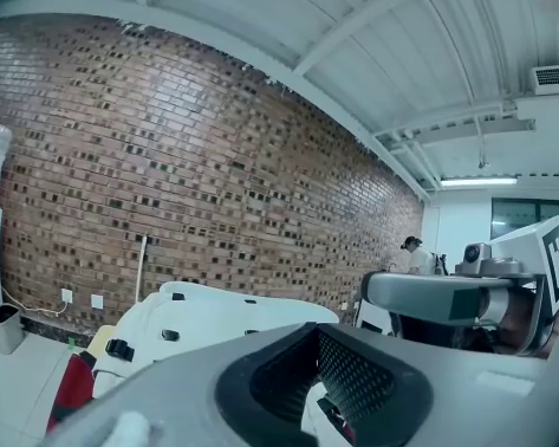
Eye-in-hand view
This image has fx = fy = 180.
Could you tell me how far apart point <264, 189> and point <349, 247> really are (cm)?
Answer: ~116.8 cm
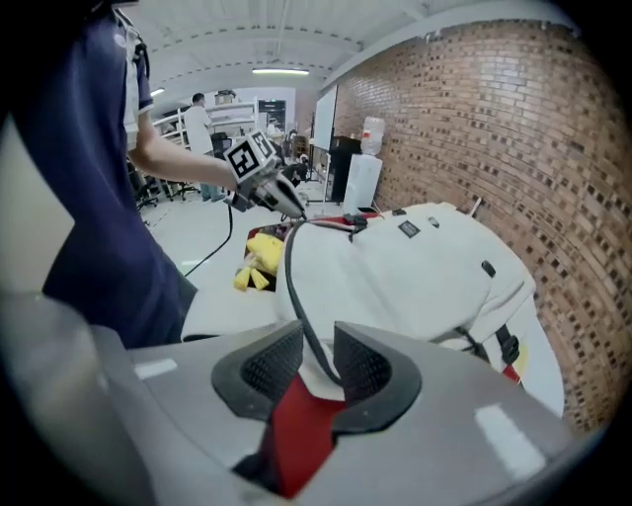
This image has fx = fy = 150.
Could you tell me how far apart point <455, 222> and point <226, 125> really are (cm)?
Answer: ~473.8 cm
